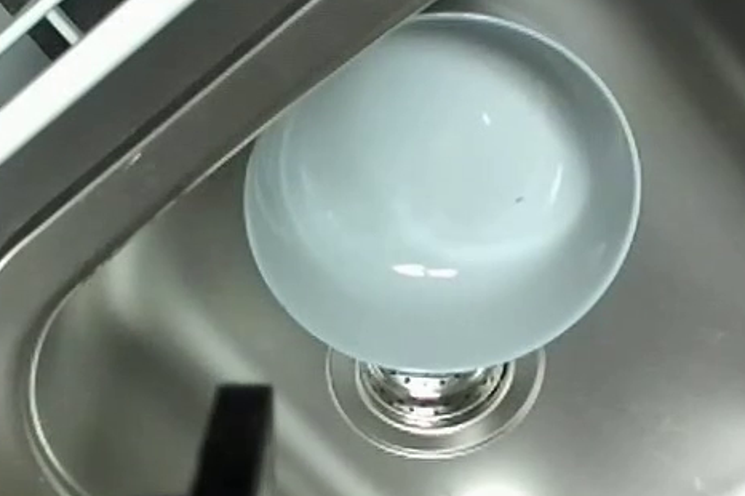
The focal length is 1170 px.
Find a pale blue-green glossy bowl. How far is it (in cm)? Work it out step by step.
Location: (445, 196)
Edge pixels: (292, 319), (604, 85)
Apparent span = sqrt((604 - 292)**2 + (319 - 85)**2) = 390 px
Real span ~ 18.5 cm
Distance from the camera = focal length * real span / apparent span = 1170 * 18.5 / 390 = 55.5 cm
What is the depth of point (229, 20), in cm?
40.5
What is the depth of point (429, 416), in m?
0.668
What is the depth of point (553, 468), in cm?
68.6
